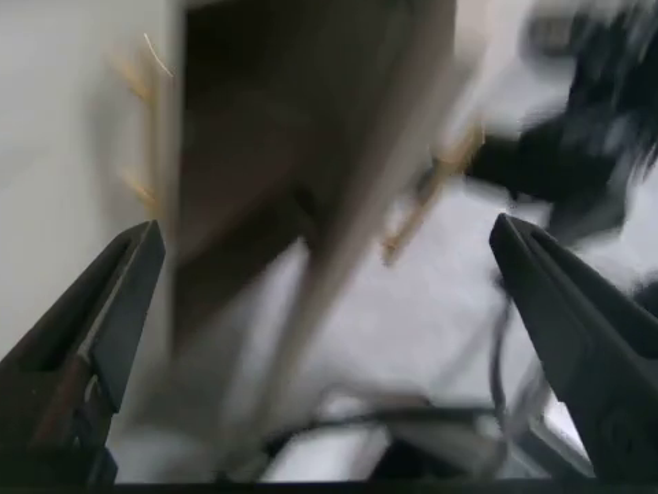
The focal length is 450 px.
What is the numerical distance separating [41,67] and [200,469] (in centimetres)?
69.0

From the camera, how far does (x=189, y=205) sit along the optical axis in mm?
535

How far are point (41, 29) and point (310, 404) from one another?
2.543 ft

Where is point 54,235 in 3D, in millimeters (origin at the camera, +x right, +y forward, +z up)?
(-171, 264, 7)

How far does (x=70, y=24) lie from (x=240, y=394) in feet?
2.368

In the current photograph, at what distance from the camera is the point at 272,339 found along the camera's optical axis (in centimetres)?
89.3

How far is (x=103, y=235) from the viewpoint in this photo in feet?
1.023

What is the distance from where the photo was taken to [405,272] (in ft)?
3.689

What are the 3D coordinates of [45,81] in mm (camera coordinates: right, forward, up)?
(-128, 191, 75)

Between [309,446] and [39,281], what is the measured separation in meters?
0.405

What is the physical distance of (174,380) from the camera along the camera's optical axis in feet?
2.544

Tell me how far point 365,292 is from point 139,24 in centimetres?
87.4

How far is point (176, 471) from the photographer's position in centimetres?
69.5

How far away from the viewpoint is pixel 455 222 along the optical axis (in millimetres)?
1311

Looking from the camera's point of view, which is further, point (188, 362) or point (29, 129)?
point (188, 362)

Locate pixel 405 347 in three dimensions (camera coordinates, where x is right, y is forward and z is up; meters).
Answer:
(0.164, 0.988, -0.220)

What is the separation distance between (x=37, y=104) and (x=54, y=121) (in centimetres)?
1.5

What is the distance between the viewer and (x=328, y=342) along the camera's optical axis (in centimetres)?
93.4

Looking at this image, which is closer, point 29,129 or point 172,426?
point 29,129

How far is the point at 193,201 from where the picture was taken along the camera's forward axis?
0.540 meters
